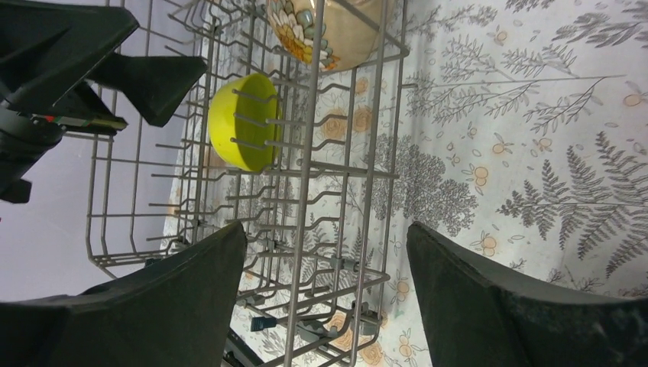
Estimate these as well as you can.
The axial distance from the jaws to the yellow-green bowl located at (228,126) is 176 millimeters.
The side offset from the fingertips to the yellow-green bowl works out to 98 millimeters to the left.
